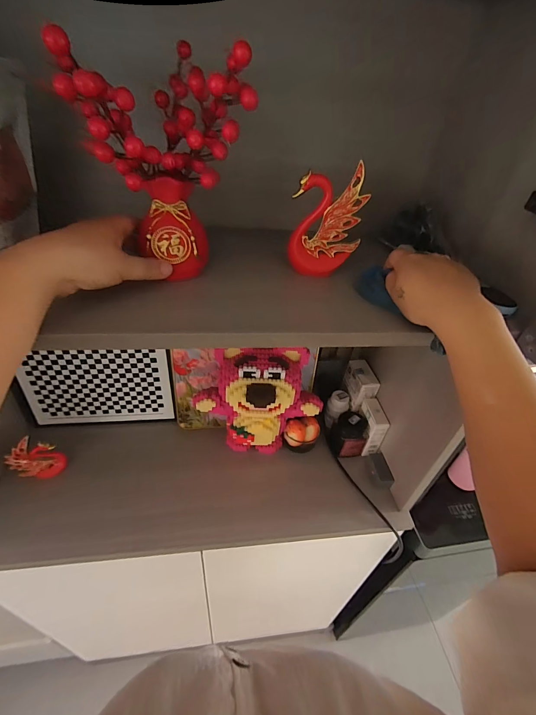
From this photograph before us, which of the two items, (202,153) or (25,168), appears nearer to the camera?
(202,153)

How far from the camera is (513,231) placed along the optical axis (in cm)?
38.0

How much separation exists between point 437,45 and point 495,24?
6.6 cm

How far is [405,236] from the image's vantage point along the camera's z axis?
473 mm

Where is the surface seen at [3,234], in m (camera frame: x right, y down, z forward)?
(-0.287, -0.133, 0.355)

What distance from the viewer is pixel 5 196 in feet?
1.118

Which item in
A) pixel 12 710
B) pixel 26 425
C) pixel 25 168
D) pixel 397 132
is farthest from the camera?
pixel 12 710

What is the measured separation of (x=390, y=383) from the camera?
66.2 cm

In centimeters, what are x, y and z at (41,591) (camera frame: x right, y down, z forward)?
(-71.6, 73.9, 103.3)

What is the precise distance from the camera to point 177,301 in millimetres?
407

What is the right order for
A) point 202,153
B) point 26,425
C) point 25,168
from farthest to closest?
point 26,425
point 25,168
point 202,153

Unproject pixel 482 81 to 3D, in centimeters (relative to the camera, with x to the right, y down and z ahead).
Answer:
(26.6, -34.2, 40.6)

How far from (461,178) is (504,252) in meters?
0.141

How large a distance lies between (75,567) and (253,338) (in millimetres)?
1300

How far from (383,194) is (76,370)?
0.646m

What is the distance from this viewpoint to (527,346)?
0.352m

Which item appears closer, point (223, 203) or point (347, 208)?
point (347, 208)

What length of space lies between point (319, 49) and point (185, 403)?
0.632 metres

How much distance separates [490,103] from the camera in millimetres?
405

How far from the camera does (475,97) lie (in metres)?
0.418

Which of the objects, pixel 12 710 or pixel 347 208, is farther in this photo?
pixel 12 710

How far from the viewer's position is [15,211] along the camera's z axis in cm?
36.2

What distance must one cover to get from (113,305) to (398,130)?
1.596 feet
